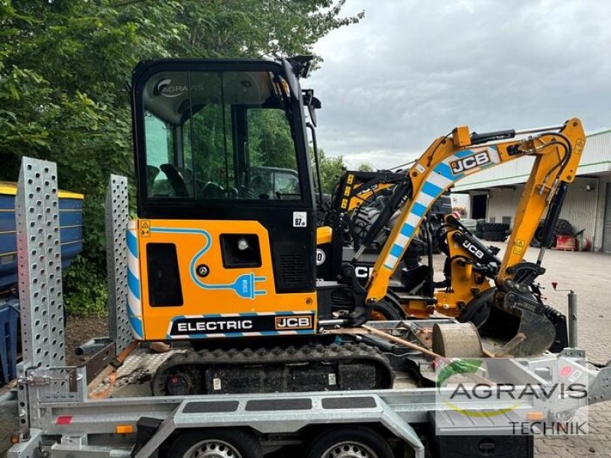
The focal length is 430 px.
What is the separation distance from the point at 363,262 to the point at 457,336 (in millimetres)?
1314

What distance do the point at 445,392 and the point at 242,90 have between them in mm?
2647

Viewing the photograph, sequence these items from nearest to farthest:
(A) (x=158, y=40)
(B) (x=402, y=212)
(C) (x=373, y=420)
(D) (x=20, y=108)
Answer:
1. (C) (x=373, y=420)
2. (B) (x=402, y=212)
3. (D) (x=20, y=108)
4. (A) (x=158, y=40)

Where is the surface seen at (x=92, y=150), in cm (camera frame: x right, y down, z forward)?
(-289, -106, 583)

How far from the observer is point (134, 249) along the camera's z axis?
3.07 m

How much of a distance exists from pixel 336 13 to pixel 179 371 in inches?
649

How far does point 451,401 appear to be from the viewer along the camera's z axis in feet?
10.1

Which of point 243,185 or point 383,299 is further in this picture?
point 383,299

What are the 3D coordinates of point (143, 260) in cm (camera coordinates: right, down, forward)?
(-116, 23, 308)

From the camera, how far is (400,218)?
4.01 m

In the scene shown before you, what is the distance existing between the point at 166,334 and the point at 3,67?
3786 millimetres

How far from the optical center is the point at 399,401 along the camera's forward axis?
10.1 feet

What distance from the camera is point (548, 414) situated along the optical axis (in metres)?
3.10

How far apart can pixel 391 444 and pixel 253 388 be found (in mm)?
1116

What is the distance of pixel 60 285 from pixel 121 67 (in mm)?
4177

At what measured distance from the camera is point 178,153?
3.19m

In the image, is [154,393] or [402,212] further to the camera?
[402,212]

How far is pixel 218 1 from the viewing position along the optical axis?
9.59 m

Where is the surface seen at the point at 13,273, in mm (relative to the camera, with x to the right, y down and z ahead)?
(-2852, 436, 4199)

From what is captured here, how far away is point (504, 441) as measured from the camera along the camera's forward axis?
303cm

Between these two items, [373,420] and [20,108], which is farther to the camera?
[20,108]

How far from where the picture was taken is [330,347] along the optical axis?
10.9ft

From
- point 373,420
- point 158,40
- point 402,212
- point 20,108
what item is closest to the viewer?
point 373,420
